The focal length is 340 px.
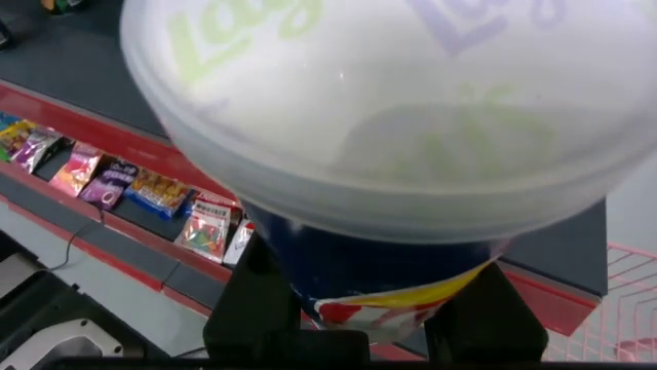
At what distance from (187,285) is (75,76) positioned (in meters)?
0.822

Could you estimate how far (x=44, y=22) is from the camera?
56.0cm

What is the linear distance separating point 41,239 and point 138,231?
830 mm

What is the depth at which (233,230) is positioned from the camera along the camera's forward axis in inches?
29.28

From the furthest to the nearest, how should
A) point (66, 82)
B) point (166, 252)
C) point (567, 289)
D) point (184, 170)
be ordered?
point (166, 252) → point (66, 82) → point (184, 170) → point (567, 289)

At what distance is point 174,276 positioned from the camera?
3.708ft

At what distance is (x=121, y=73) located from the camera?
45.0 centimetres

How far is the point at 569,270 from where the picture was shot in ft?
0.841

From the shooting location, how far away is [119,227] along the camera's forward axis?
0.826 metres

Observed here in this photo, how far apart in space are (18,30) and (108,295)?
93.4 centimetres

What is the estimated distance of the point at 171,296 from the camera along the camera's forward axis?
3.678 ft

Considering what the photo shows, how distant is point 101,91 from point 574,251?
53.7 centimetres

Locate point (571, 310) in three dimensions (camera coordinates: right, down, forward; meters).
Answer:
(0.186, 0.097, 0.255)

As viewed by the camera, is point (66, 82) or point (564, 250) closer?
point (564, 250)

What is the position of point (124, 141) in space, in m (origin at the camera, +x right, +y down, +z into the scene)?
(-0.230, -0.048, 0.380)

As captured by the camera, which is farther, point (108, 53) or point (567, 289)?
point (108, 53)

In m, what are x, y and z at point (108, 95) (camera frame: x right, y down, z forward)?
(-0.276, -0.112, 0.421)

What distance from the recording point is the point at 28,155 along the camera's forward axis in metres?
0.911

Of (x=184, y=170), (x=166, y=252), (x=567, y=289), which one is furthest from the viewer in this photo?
(x=166, y=252)

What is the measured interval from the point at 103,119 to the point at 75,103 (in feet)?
0.202

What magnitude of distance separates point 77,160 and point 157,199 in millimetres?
292

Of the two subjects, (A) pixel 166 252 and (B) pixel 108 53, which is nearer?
(B) pixel 108 53

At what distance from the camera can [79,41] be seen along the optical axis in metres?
0.513
